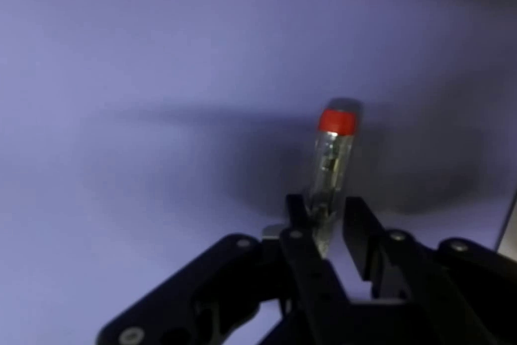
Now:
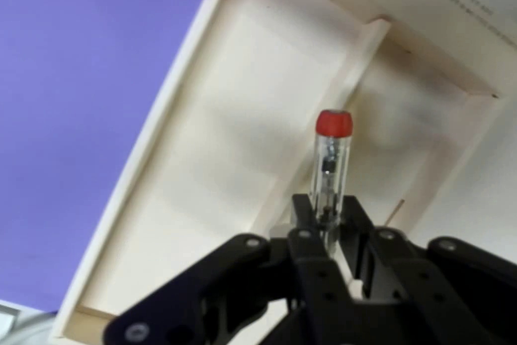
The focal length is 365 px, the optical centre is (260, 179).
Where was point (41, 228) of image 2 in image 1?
out of view
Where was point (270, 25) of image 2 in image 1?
out of view
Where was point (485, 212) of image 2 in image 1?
out of view
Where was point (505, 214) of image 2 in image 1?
out of view
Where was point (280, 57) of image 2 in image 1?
out of view
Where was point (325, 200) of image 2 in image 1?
moved
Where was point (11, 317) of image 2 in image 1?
out of view
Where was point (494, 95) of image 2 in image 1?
out of view
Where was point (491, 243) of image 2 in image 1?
out of view
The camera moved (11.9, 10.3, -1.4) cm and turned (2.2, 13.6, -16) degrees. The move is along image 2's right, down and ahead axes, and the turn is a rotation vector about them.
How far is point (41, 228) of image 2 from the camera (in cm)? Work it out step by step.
Match in image 1: out of view, so can't triangulate
Depth ≈ 22.7 cm
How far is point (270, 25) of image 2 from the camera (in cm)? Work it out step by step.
Match in image 1: out of view, so can't triangulate
Depth ≈ 20.9 cm
